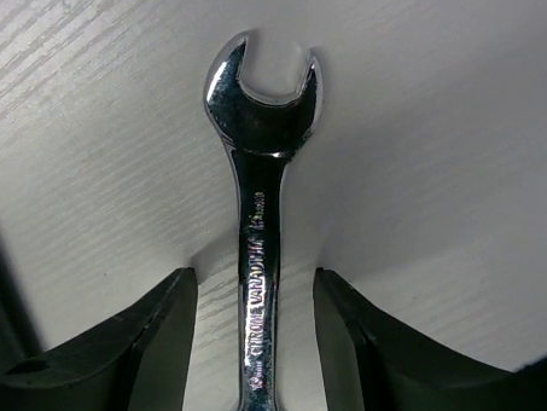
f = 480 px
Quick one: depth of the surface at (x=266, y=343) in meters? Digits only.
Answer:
0.155
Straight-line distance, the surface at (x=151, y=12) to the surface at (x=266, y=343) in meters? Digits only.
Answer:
0.105
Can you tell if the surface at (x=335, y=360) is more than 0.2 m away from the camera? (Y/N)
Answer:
N
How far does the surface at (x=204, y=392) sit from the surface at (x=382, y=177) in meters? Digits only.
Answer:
0.098
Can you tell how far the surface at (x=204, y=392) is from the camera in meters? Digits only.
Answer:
0.167
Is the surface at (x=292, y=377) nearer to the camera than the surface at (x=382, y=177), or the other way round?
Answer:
surface at (x=382, y=177)
